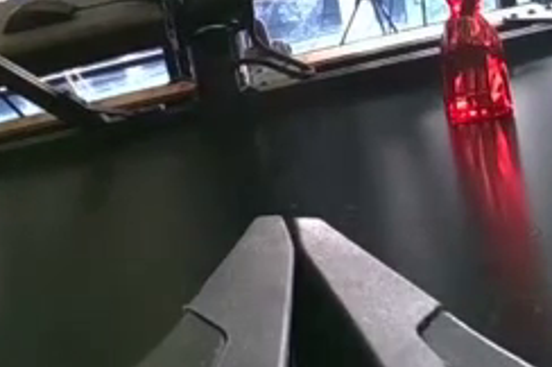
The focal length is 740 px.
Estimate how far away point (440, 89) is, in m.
0.718
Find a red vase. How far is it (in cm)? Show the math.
Position in the image: (473, 75)
Opposite edges: (443, 57), (503, 49)
Size in the image = sqrt((503 - 443)**2 + (57 - 49)**2) = 61 px
Real size ~ 4.9 cm
Distance from the camera = focal length * real size / size in the image = 740 * 4.9 / 61 = 59.4 cm
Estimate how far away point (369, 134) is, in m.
0.647
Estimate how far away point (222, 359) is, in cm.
6.5
